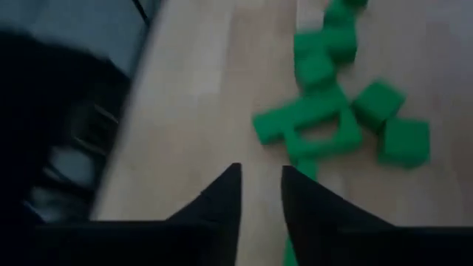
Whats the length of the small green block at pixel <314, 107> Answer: Around 8.8 cm long.
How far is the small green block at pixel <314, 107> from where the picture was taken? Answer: Estimated at 22.5 cm.
